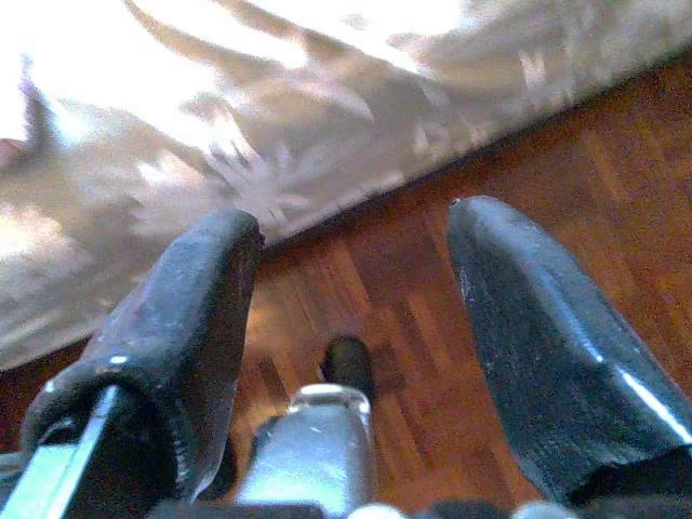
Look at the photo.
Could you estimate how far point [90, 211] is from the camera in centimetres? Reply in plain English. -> Point [90, 211] appears at a camera distance of 30.7cm.
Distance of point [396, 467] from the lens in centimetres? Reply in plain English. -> From where the picture was taken, point [396, 467] is about 68.9cm away.
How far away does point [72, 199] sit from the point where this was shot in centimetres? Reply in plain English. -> Measured from the camera, point [72, 199] is 29.8cm away.
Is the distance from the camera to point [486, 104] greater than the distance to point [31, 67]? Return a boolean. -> True
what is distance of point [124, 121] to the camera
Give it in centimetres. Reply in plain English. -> Point [124, 121] appears at a camera distance of 28.6cm.
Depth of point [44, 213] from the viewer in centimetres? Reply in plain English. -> The distance from the camera to point [44, 213] is 29.7cm.
